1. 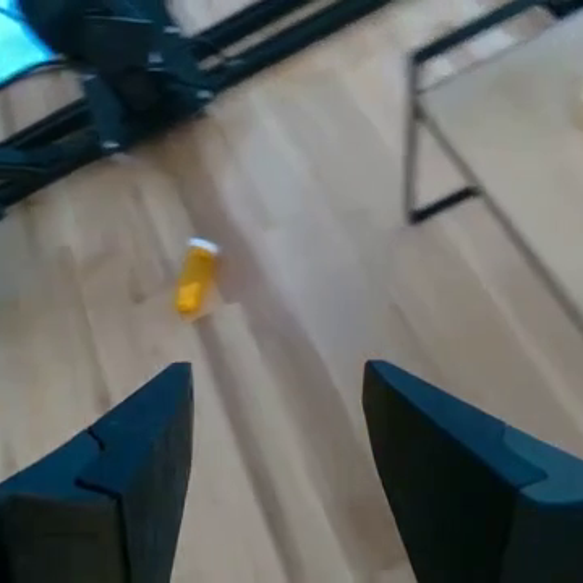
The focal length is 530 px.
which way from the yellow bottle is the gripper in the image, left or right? right
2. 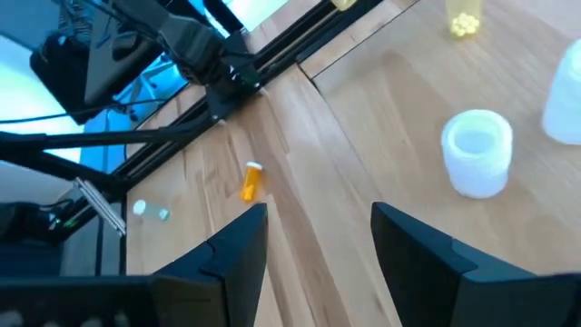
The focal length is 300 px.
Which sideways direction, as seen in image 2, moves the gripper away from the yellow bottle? left
